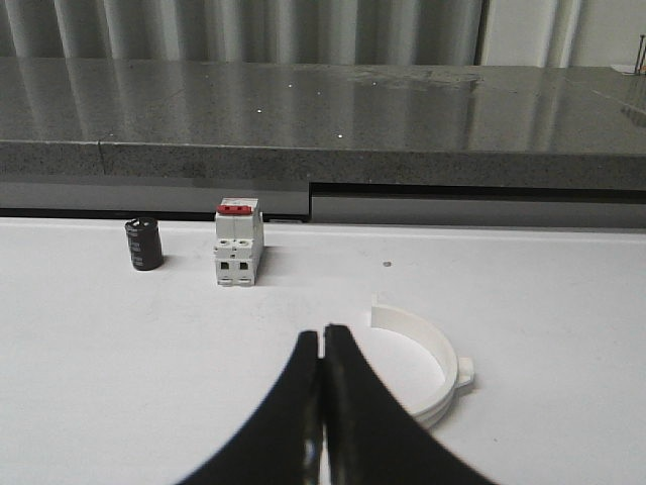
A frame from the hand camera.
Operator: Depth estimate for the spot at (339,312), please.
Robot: 43.7 centimetres
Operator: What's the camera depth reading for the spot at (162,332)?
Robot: 41.1 centimetres
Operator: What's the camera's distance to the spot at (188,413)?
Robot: 33.7 centimetres
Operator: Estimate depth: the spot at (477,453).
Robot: 31.1 centimetres
